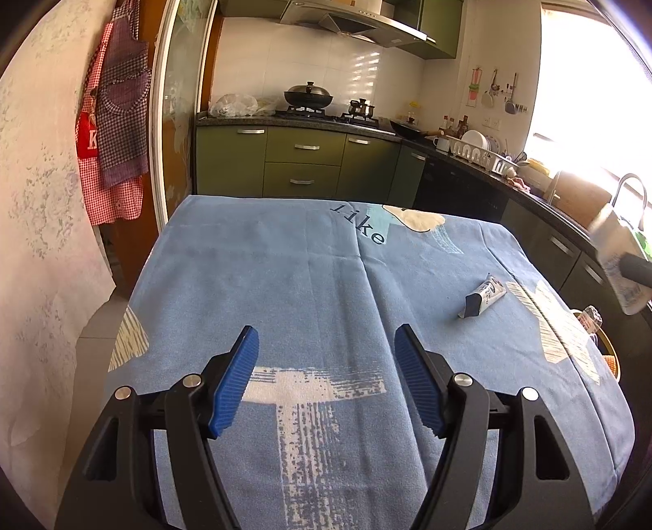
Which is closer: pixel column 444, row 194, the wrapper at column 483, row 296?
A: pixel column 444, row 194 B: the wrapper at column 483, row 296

B

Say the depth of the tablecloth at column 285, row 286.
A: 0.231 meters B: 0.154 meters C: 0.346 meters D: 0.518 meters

A

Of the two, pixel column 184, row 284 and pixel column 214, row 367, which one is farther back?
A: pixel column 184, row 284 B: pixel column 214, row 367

A

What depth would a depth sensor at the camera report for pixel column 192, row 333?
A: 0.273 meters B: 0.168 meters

B

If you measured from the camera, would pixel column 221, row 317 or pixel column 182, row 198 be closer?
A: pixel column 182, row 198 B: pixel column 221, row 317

B

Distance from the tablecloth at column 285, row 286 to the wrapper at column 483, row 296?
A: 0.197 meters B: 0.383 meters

A

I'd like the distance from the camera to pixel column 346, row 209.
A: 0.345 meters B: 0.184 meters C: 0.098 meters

A

